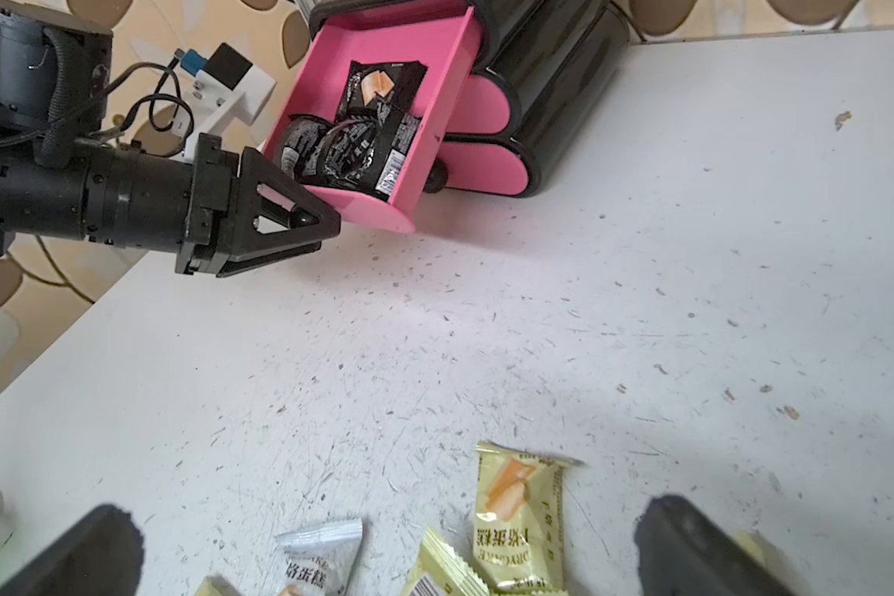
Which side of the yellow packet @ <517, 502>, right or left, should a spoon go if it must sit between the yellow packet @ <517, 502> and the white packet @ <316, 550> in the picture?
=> left
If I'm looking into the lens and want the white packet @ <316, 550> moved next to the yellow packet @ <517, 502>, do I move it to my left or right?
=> left
